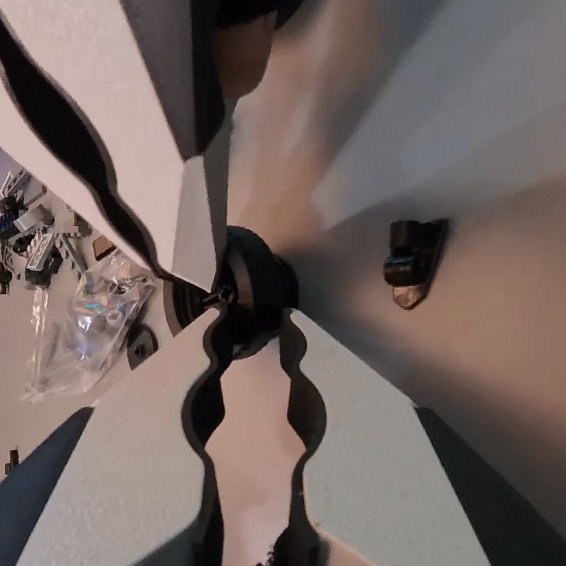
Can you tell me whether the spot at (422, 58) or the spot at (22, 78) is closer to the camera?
Between the spot at (422, 58) and the spot at (22, 78), the one more in the foreground is the spot at (22, 78).

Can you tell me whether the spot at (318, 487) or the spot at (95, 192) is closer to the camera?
Between the spot at (318, 487) and the spot at (95, 192), the one more in the foreground is the spot at (318, 487).

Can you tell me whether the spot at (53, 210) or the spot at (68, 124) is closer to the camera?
Between the spot at (53, 210) and the spot at (68, 124), the one more in the foreground is the spot at (68, 124).

